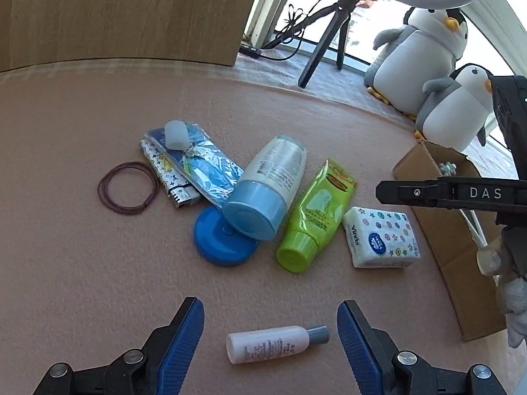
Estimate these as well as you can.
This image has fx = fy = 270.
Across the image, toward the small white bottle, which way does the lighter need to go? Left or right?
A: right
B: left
A
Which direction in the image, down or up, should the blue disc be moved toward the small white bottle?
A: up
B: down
B
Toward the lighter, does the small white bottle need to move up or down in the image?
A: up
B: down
A
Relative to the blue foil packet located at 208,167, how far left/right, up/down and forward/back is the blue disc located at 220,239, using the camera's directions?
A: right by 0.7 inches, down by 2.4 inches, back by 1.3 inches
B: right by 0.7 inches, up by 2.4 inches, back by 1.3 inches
A
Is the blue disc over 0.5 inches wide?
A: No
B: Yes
B
